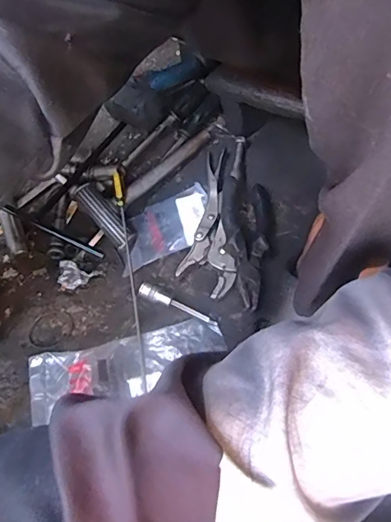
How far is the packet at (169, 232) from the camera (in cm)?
60.2
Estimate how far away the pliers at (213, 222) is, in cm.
59.4
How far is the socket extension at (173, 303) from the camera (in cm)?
51.3
